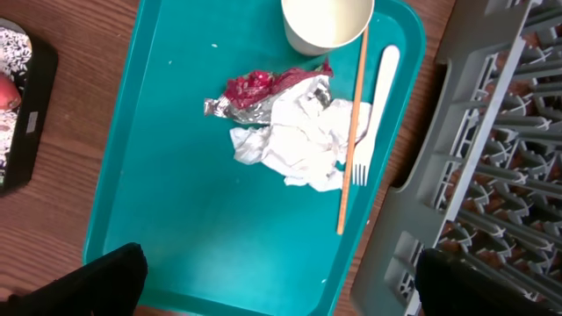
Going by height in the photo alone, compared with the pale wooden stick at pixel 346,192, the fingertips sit lower.
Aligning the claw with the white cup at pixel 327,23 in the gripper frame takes 1.5 inches to the right and 2.7 inches up.
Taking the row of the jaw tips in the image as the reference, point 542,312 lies below it.
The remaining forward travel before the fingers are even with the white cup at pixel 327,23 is 7.7 inches.
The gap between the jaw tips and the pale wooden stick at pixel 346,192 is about 9.8 inches.
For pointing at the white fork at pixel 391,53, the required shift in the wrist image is up.
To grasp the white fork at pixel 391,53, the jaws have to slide right.
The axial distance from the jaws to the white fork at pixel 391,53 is 10.3 inches.
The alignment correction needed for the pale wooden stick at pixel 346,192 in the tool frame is 3.0 inches to the right and 4.3 inches down.
